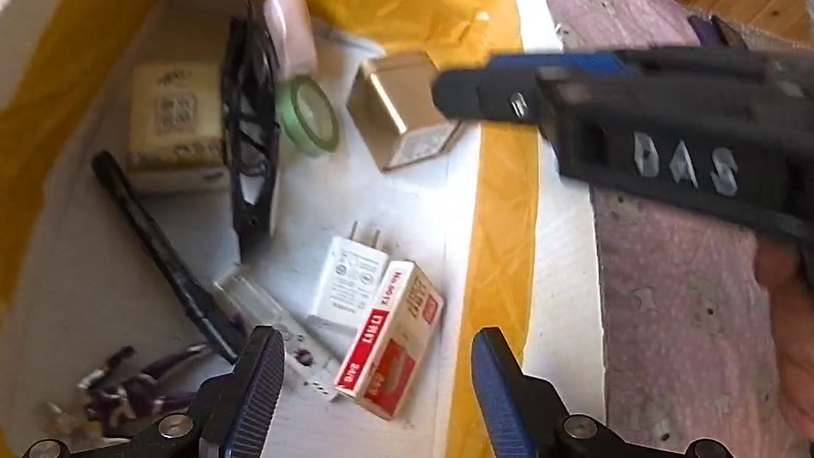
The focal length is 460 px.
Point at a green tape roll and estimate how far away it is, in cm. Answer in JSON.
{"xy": [307, 116], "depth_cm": 25.0}
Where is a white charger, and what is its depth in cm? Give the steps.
Pixel: (351, 275)
Endpoints: (333, 328), (362, 241)
Size in the image = sqrt((362 - 333)^2 + (328 - 241)^2) = 92 px
Real size: about 4.6 cm
Distance from the camera = focal length * real size / size in the image = 460 * 4.6 / 92 = 23.0 cm
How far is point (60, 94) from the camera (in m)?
0.181
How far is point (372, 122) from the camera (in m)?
0.256
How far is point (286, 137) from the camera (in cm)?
26.5
